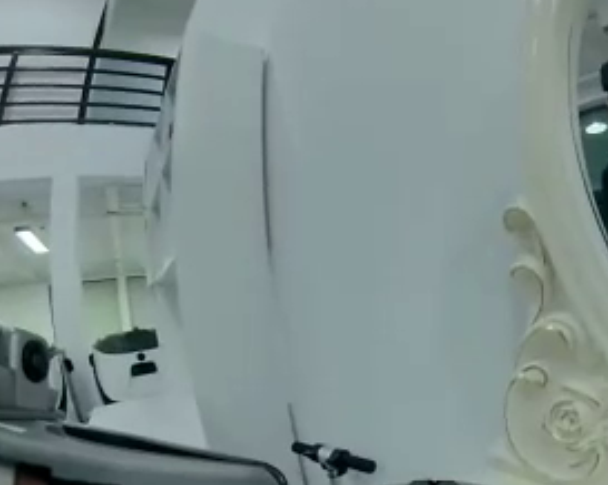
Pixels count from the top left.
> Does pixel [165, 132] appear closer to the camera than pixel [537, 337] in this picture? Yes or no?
No.
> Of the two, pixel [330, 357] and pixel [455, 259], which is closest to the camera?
Pixel [455, 259].
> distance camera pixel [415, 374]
About 19.4 inches.
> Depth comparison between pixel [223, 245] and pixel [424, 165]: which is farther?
Pixel [223, 245].
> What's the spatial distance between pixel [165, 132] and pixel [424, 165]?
About 37.7 inches.
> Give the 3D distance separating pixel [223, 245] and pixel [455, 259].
About 25.8 inches.
